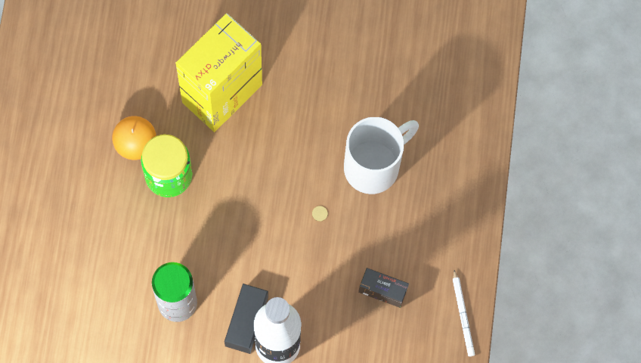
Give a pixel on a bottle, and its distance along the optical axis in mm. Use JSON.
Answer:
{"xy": [277, 332], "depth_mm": 2389}

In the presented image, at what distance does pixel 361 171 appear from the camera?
2.53 meters

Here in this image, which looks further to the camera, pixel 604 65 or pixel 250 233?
pixel 604 65

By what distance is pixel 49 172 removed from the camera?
2619 mm

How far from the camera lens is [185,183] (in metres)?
2.58

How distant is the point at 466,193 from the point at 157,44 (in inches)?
18.87

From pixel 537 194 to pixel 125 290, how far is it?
3.168ft

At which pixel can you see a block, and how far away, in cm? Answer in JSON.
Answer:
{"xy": [245, 318], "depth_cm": 252.8}

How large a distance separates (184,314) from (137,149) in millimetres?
236

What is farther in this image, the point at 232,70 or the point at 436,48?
the point at 436,48

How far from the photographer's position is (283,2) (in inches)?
106.02

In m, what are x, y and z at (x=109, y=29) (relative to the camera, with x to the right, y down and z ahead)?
(-0.296, -0.213, 2.677)

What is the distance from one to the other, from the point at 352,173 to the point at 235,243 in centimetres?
18.8

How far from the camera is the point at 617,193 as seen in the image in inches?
129.69

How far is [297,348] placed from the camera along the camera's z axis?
2.50m

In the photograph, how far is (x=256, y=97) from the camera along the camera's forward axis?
2654mm

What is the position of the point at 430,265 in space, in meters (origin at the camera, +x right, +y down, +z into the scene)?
(0.150, 0.115, 2.594)

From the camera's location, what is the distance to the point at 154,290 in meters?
2.44

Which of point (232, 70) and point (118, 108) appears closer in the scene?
point (232, 70)
